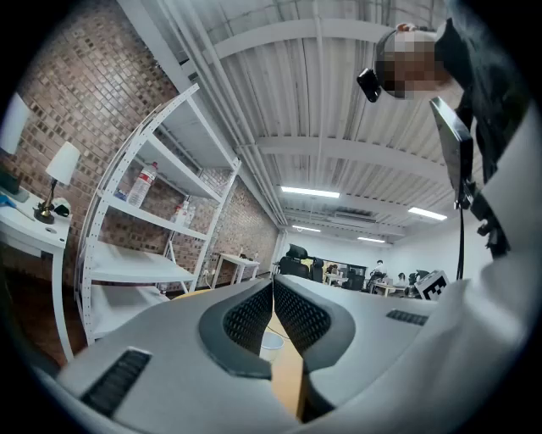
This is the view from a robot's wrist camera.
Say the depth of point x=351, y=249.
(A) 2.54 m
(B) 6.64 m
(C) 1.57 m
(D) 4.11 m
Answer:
D
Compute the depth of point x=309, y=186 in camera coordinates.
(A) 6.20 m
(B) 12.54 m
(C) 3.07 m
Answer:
C
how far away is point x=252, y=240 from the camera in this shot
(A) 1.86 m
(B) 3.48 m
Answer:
B
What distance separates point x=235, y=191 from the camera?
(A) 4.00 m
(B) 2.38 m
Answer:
B
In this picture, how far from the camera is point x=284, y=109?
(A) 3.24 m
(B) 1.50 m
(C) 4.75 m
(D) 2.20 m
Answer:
B
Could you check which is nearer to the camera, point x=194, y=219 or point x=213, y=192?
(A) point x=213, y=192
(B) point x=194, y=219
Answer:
A
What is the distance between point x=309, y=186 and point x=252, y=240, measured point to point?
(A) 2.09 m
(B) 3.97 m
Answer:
A
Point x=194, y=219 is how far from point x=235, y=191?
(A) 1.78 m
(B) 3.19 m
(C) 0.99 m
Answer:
C
